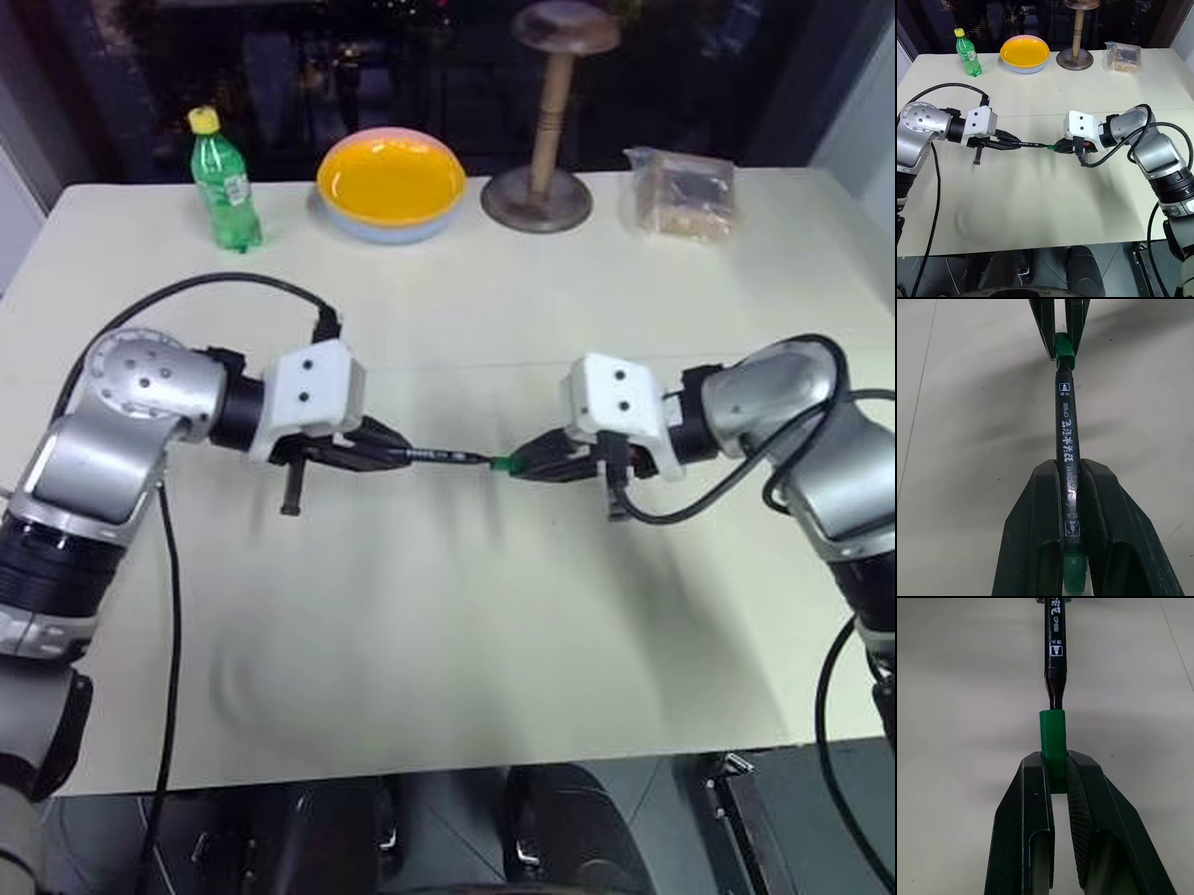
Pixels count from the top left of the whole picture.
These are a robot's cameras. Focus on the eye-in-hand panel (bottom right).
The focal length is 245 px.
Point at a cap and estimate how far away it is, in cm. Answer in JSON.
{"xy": [1052, 743], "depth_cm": 9.5}
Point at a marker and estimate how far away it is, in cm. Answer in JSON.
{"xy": [1057, 653], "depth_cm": 11.2}
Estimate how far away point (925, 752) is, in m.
0.19
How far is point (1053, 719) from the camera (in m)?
0.10
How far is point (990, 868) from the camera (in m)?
0.05
